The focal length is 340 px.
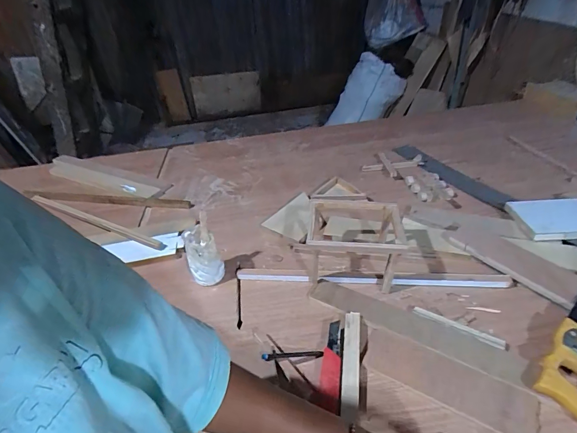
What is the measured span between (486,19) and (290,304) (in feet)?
6.85

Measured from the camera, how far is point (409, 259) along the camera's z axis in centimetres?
69.7

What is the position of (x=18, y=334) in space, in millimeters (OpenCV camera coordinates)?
(-134, 59, 171)

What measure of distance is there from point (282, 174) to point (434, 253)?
50.8cm

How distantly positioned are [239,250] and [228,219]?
128mm

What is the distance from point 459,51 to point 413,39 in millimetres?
377

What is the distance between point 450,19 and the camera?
2083mm

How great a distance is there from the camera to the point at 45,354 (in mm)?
178

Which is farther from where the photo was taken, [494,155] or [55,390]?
[494,155]

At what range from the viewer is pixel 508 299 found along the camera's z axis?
23.61 inches

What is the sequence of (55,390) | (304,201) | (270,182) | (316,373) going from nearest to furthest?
(55,390), (316,373), (304,201), (270,182)

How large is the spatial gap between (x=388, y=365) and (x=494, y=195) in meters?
0.55

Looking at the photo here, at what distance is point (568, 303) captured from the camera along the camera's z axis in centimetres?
55.2

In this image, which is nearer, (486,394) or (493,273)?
(486,394)

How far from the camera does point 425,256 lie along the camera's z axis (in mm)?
694

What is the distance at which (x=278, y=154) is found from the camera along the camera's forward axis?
1.17 metres

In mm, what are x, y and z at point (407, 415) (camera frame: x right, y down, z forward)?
(161, 271, 467)

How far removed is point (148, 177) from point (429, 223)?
80.3cm

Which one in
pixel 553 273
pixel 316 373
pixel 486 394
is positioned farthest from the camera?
pixel 553 273

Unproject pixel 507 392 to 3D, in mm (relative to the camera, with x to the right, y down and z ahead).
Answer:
(297, 238, 466)

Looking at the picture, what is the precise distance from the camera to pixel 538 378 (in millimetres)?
459

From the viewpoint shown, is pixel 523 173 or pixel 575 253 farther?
pixel 523 173

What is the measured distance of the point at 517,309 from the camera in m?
0.58
